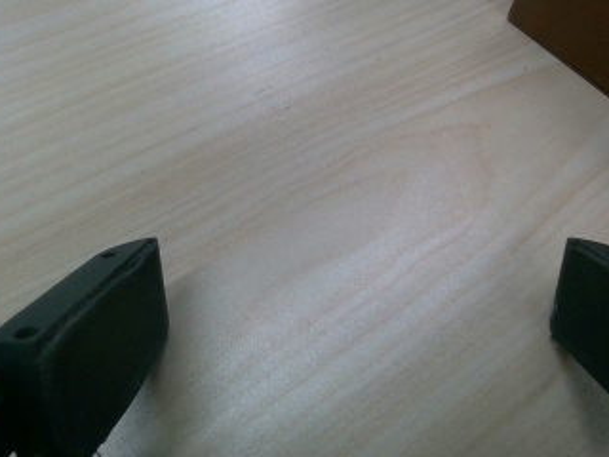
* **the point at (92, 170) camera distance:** 5 inches
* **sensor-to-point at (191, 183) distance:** 5 inches
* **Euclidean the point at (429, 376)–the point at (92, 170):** 4 inches
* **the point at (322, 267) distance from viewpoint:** 5 inches
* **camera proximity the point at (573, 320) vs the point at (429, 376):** the point at (573, 320)
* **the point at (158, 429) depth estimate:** 4 inches
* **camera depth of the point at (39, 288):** 4 inches
